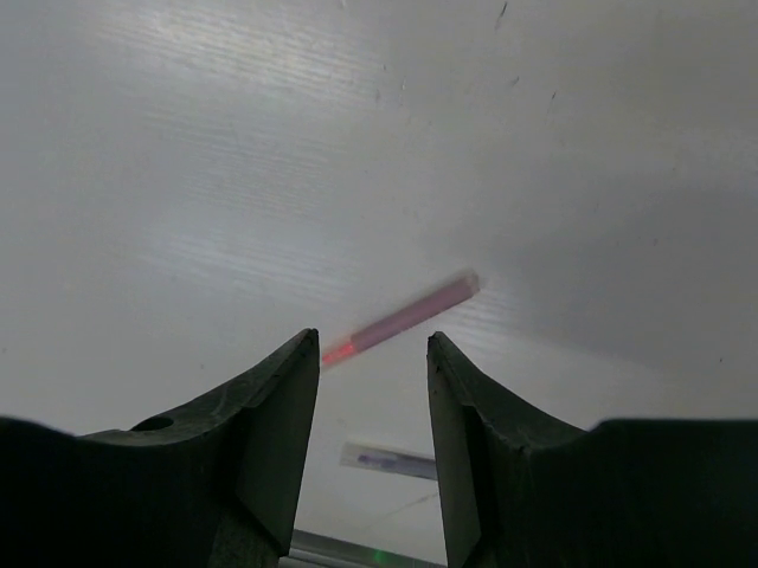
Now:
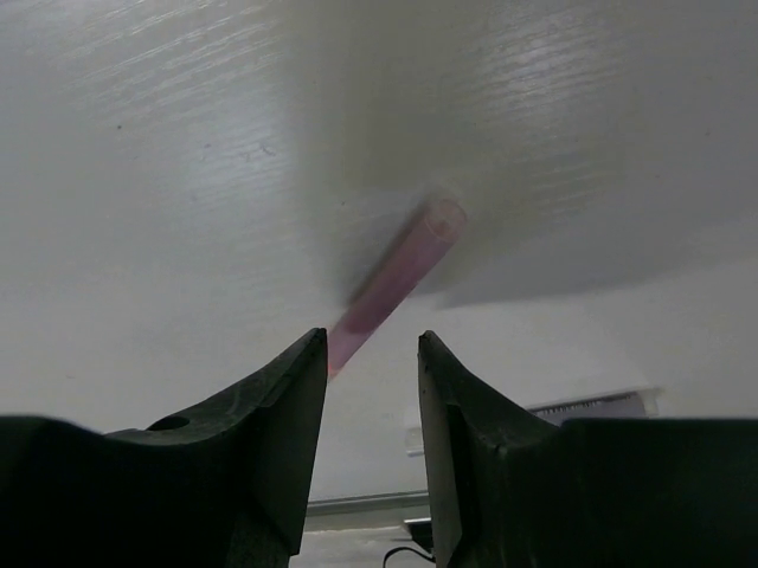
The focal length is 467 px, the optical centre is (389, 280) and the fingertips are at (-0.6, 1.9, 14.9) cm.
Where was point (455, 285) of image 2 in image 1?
[461, 325]
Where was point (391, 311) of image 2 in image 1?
[391, 336]
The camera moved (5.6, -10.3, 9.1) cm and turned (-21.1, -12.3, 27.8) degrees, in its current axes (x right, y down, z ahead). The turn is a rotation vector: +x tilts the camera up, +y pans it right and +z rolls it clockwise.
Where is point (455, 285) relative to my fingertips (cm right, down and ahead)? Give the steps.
In image 1: (461, 325)
Lens distortion: small
Without the rotation = (461, 325) rotated by (21.1, 12.3, -27.8) degrees = (542, 83)
Shift in y = 83 - 285 = -202 px
Pixels from centre = 83 - 280 = -197 px
Depth = (focal length * move down - pixels from centre * move ahead) / shift = (467 * (-10.3) - (-197) * 9.1) / (-202) = (-4810.1 - (-1792.7)) / (-202) = -3017.4 / (-202) = 14.9 cm
Right of the camera = (x - centre x) * depth / focal length = (455 - 389) * 14.9 / 467 = 2.1 cm
Down from the camera = (y - centre y) * depth / focal length = (285 - 280) * 14.9 / 467 = 0.2 cm
Offset = (right, down, depth) - fingertips = (2.1, 0.2, 14.9) - (-0.6, 1.9, 14.9) = (2.7, -1.7, 0.0) cm
Would closing now pinch that exact spot? maybe
